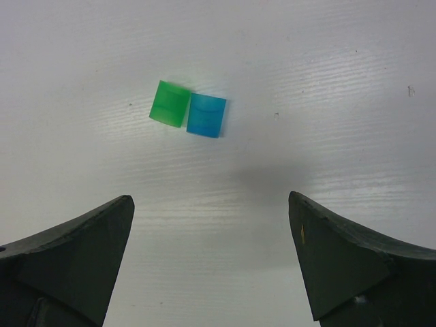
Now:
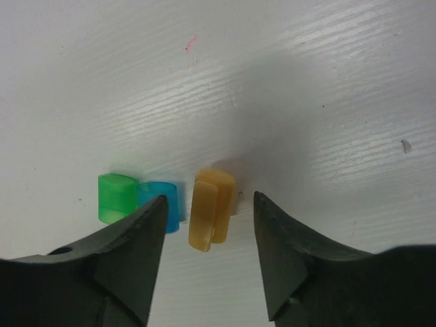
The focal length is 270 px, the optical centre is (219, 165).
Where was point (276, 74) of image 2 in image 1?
[327, 20]
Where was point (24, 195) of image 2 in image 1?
[78, 92]
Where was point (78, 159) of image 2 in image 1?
[142, 65]
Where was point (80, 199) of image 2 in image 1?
[131, 103]
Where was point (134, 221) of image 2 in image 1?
on the gripper
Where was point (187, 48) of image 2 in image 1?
out of view
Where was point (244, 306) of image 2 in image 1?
[255, 220]
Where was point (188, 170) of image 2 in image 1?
[238, 87]
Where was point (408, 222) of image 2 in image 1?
[403, 152]
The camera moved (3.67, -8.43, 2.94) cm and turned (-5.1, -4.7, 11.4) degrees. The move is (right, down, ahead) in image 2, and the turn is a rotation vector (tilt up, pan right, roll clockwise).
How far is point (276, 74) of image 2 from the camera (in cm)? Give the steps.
In image 1: (327, 20)
Lens distortion: small
With the camera's turn undone = (327, 20) rotated by (5.1, 4.7, -11.4) degrees = (324, -41)
Shift in y = -41 - 74 = -115 px
Pixels from centre = -41 - 165 = -206 px
Depth = (focal length * move down - pixels from centre * move ahead) / shift = (270 * (-8.43) - (-206) * 2.94) / (-115) = (-2276.1 - (-605.64)) / (-115) = -1670.46 / (-115) = 14.5 cm
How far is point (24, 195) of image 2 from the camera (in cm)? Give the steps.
In image 1: (78, 92)
Lens distortion: small
With the camera's turn undone = (78, 92) rotated by (5.1, 4.7, -11.4) degrees = (89, 96)
Shift in y = 96 - 195 = -99 px
Pixels from centre = 96 - 165 = -69 px
Depth = (focal length * move down - pixels from centre * move ahead) / shift = (270 * (-8.43) - (-69) * 2.94) / (-99) = (-2276.1 - (-202.86)) / (-99) = -2073.24 / (-99) = 20.9 cm
